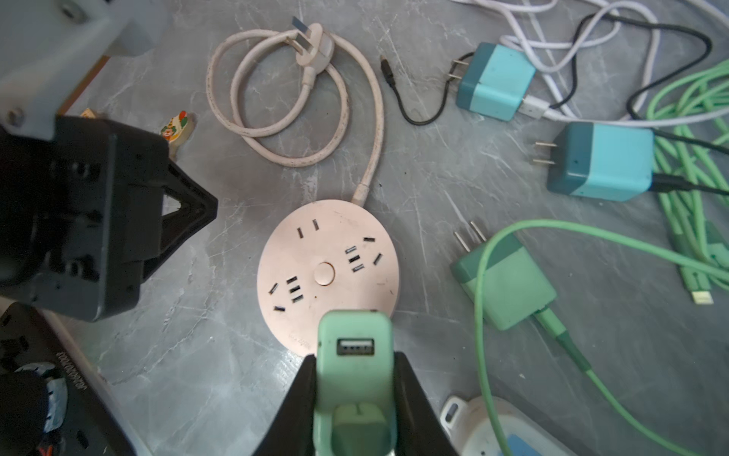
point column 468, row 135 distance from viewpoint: 0.208 m.
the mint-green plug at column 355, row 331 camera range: 0.085 m.
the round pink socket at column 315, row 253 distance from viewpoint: 0.178 m.
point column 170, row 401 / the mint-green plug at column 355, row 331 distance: 0.212 m.
